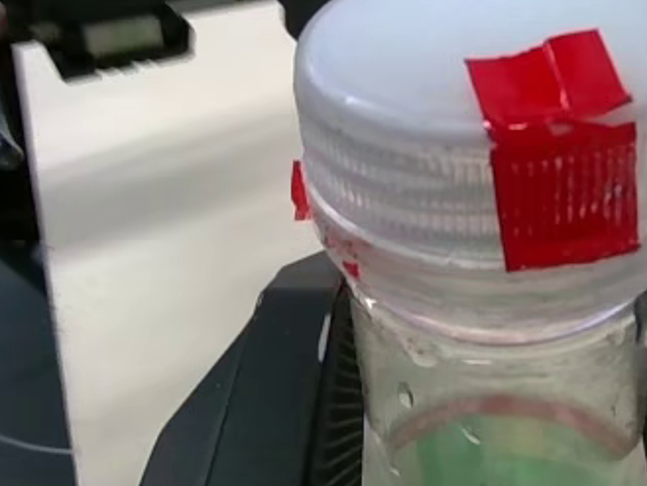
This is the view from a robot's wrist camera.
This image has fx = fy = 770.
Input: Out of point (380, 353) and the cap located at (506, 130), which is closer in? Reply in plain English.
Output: Of point (380, 353) and the cap located at (506, 130), the camera is closer to the cap located at (506, 130).
